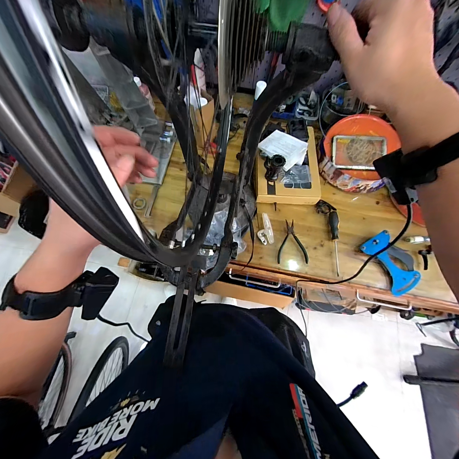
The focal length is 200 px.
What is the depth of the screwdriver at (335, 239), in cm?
67.2
